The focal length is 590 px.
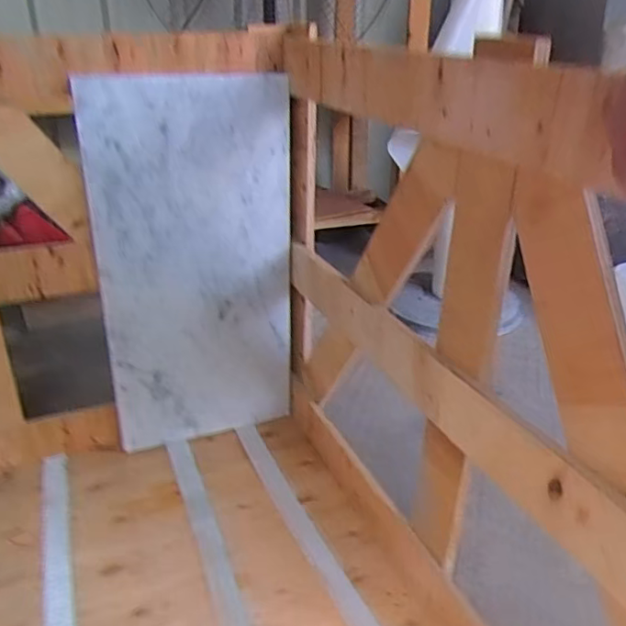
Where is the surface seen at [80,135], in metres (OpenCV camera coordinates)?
(-0.328, -0.251, 0.839)

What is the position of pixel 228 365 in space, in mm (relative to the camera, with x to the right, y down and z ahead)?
(-155, 97, 1088)

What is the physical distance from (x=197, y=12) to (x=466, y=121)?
5.710 feet

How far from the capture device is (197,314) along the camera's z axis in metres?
1.023

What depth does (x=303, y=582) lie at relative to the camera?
0.830 m

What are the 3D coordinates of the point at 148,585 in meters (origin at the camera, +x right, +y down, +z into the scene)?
(-0.229, 0.378, 0.826)

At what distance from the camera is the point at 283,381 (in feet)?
3.747

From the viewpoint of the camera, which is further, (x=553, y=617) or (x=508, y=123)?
(x=553, y=617)

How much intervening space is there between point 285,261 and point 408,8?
1.521m

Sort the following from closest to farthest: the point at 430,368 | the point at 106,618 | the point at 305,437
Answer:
the point at 430,368 → the point at 106,618 → the point at 305,437

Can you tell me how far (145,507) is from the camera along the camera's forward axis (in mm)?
964

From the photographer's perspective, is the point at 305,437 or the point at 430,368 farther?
the point at 305,437

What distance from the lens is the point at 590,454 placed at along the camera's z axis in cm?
48.3

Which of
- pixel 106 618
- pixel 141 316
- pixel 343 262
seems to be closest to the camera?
pixel 106 618

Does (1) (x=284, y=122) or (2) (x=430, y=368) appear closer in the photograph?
(2) (x=430, y=368)

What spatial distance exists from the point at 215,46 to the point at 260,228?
0.924 ft

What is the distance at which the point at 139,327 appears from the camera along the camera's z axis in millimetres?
994

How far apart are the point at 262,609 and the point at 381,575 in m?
0.174

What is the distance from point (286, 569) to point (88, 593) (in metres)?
0.273

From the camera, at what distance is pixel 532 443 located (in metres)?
0.545

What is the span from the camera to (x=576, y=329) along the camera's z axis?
486mm

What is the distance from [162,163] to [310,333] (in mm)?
378

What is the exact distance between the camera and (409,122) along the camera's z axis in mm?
604
